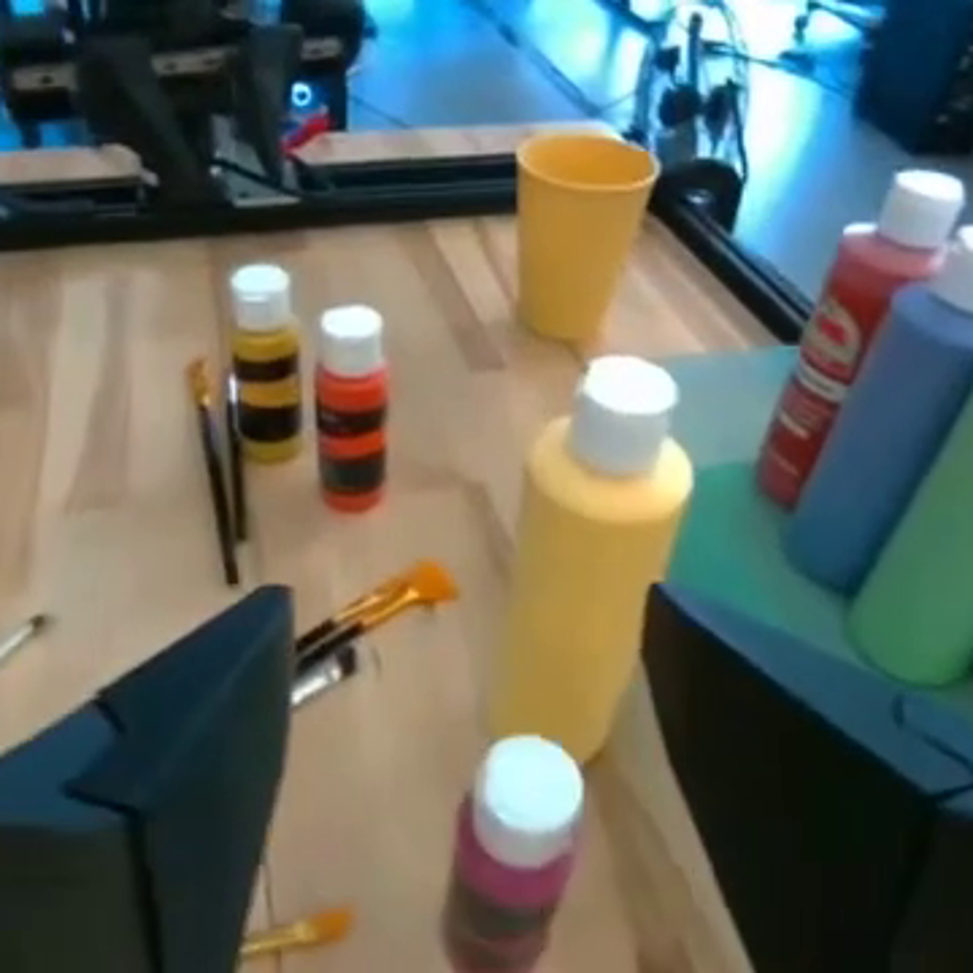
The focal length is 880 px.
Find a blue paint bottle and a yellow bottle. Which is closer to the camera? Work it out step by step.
Blue paint bottle: at (955, 322), depth ≈ 31.2 cm
Yellow bottle: at (606, 463), depth ≈ 24.1 cm
Compare the depths: 24.1 < 31.2
Closer: yellow bottle
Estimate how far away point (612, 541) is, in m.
0.246
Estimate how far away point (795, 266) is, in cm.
227.9
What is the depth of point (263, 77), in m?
0.428
